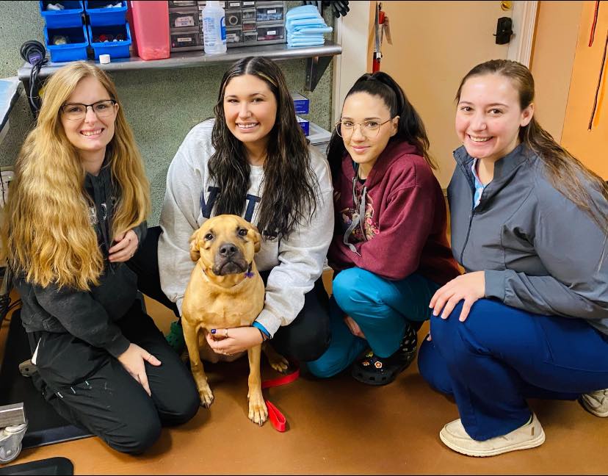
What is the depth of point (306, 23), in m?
2.244
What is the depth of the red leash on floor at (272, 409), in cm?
176.6
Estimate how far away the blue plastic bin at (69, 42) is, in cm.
207.0
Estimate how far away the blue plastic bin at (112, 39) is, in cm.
210.5
